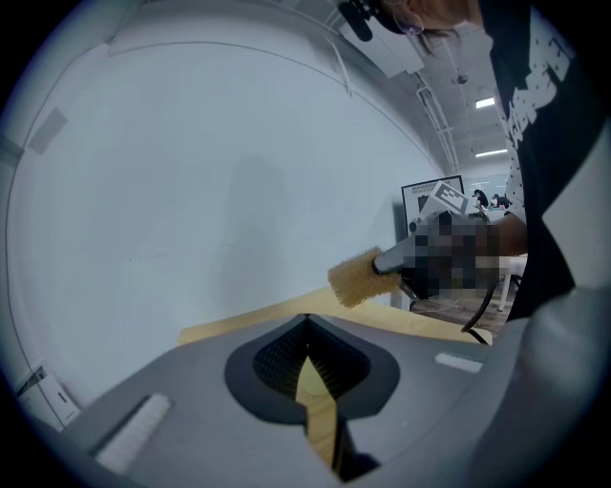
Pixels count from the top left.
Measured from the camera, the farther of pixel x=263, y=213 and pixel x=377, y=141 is pixel x=377, y=141.
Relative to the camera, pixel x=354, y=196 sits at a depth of 30.1 inches.
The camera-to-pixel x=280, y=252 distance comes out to 21.8 inches.
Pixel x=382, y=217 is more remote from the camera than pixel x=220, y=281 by 18.5 inches.
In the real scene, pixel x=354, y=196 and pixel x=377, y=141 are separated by 25.8 inches, point to point.
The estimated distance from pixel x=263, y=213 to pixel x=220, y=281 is 11.3 inches.
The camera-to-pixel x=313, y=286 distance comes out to 25.0 inches.
